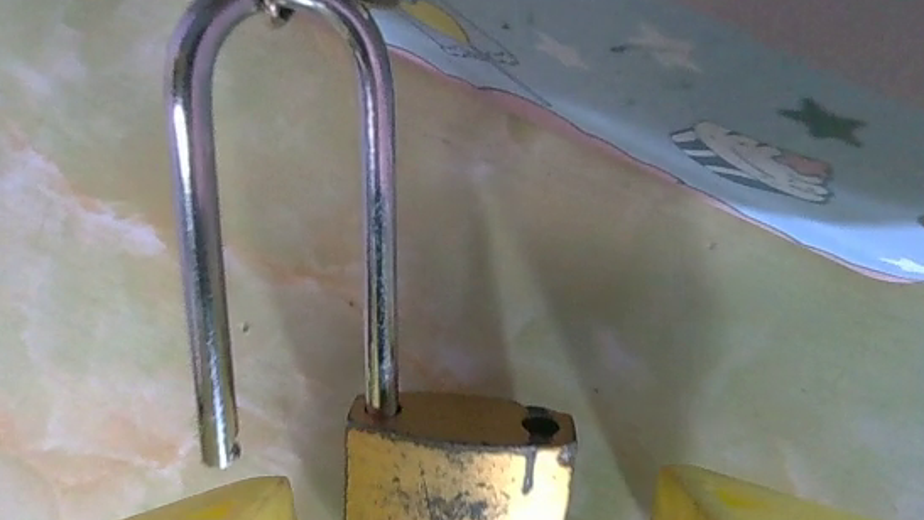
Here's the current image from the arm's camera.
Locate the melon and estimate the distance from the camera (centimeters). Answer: Not in the image.
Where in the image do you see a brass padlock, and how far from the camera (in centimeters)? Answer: [456, 507], 8.5 centimetres
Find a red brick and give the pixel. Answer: Can't see any red brick.
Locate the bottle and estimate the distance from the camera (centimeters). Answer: Not in the image.
